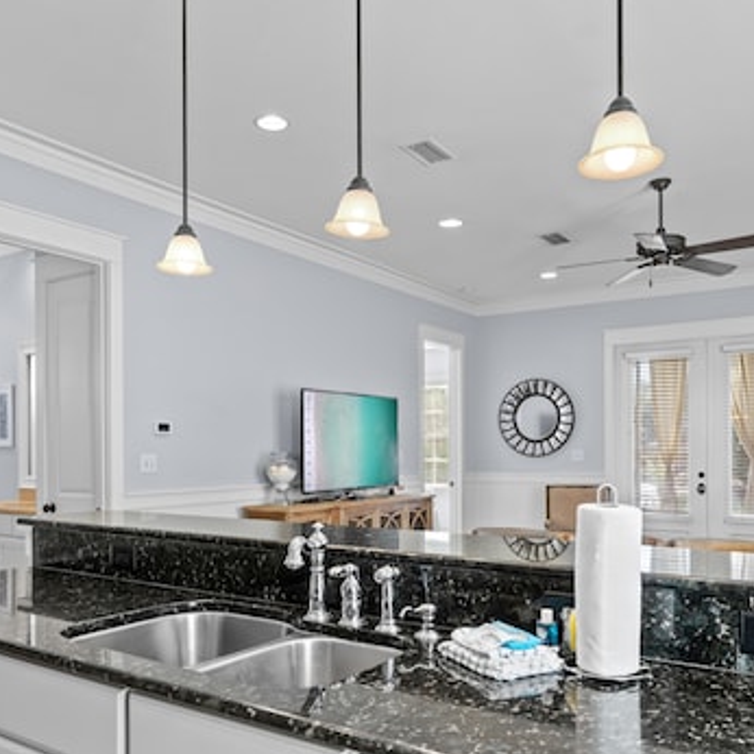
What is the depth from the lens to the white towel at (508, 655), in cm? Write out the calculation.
Edge pixels: (451, 632), (560, 672)
Physical span across the view ~ 20.6 cm
Apparent span = sqrt((560 - 451)**2 + (672 - 632)**2) = 116 px
Focal length ~ 750 px
Depth = focal length * physical span / apparent span = 750 * 20.6 / 116 = 133.2 cm
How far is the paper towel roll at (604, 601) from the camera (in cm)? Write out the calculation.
Edge pixels: (608, 503), (608, 679)
Physical span across the view ~ 30.4 cm
Apparent span = 679 - 503 = 176 px
Depth = focal length * physical span / apparent span = 750 * 30.4 / 176 = 129.5 cm
